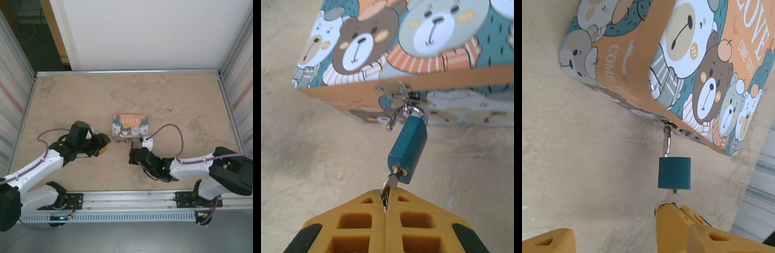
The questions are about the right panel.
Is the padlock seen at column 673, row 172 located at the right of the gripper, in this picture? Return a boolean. True
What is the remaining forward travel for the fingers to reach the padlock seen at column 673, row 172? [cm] About 9.8 centimetres along the axis.
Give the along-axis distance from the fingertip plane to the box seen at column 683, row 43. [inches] 2.6 inches.
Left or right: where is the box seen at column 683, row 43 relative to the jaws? From what I can see, right.
